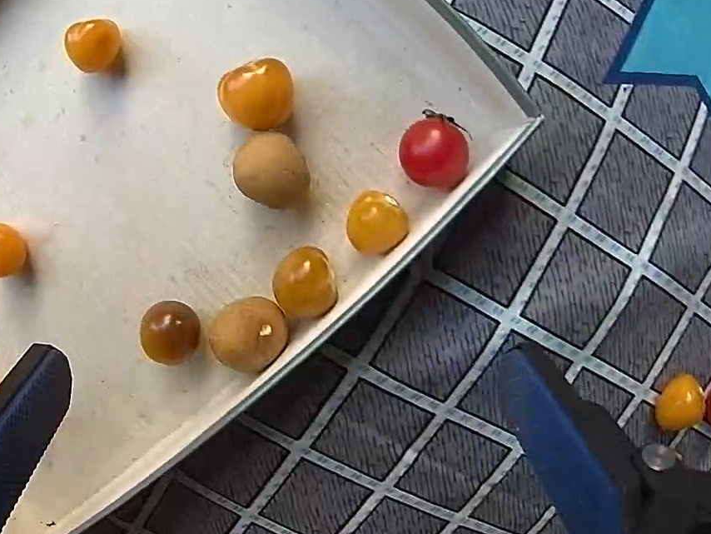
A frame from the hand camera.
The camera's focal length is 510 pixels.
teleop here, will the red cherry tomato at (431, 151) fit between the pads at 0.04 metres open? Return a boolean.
true

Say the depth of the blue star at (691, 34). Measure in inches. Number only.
6.1

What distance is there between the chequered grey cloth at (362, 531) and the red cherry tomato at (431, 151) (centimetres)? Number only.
16.1

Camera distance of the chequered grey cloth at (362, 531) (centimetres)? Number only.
18.7

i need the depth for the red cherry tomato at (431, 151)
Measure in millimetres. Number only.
157

